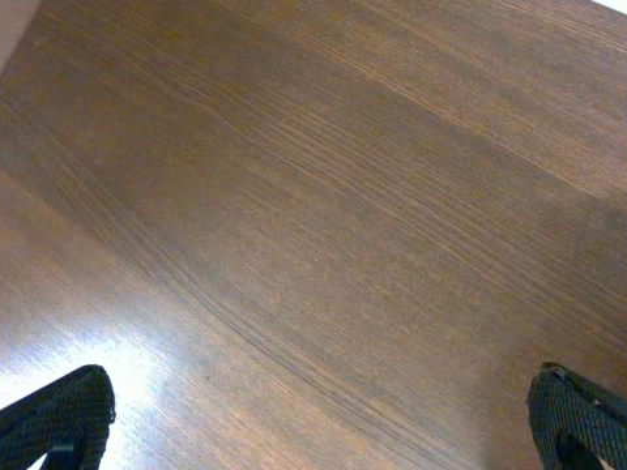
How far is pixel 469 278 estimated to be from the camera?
35.9 centimetres

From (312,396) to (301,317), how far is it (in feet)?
0.231

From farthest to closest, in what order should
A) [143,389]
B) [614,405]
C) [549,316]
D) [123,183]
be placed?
[123,183]
[143,389]
[549,316]
[614,405]

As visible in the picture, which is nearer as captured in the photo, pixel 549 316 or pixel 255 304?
pixel 549 316

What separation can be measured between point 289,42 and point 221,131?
111 mm

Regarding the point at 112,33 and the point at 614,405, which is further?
the point at 112,33

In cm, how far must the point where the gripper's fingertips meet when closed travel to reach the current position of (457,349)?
29.4

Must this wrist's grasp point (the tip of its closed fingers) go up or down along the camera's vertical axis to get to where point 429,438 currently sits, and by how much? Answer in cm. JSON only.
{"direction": "down", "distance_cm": 13.8}

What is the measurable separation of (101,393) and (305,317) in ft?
0.990

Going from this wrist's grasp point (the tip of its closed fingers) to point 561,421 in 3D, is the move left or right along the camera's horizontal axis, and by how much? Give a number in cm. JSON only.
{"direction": "right", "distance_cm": 4.7}

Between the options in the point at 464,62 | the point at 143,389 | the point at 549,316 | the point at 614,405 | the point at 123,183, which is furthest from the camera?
the point at 123,183

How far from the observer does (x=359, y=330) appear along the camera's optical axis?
376mm

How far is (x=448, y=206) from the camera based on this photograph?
14.54 inches

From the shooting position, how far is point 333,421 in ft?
1.226

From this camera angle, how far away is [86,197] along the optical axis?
1.500ft

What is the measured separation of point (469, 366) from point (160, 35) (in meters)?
0.451

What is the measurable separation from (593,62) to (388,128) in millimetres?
181

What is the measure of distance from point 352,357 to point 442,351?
0.256ft

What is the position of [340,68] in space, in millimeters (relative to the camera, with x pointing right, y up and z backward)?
(26, 160, -406)

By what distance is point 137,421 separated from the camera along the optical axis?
417mm

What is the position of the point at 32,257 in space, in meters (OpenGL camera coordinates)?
(-0.306, -0.025, -0.466)

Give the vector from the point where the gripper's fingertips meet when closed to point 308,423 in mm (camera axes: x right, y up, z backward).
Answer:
(-5, -135, -283)

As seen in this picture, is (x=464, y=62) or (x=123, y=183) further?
(x=123, y=183)

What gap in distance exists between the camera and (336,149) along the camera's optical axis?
39.8cm

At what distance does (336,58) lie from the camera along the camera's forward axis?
0.408 m

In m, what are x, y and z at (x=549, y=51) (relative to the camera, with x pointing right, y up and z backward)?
(0.206, 0.160, -0.362)

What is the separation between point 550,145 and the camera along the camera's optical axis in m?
0.355
